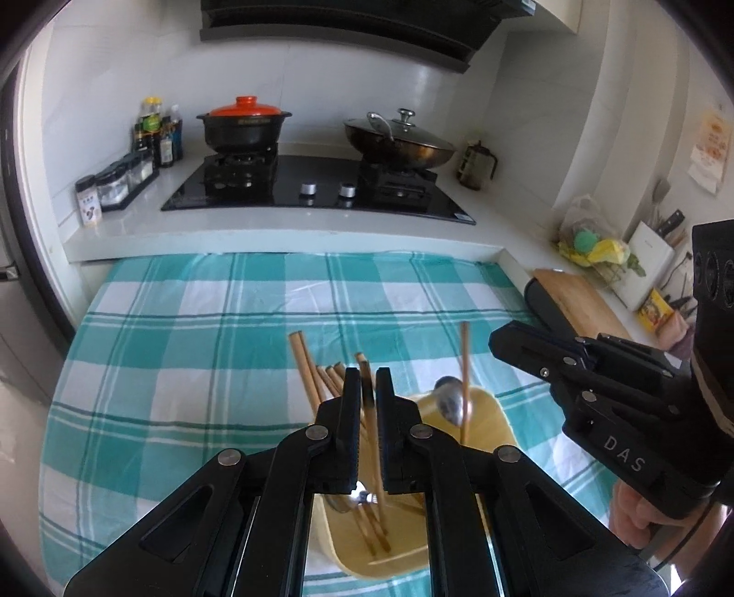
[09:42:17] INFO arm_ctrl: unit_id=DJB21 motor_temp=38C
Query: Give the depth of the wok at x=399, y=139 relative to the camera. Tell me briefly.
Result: About 22.0 inches from the camera.
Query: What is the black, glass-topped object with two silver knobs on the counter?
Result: It is a gas stove.
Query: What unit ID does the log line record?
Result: DJB21
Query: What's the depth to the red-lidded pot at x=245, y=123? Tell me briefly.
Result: 20.0 inches or so.
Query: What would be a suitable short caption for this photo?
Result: Robotic grippers work over a checked cloth in a kitchen with a stove behind.
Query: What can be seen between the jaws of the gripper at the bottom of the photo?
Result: A brown, stick-like utensil
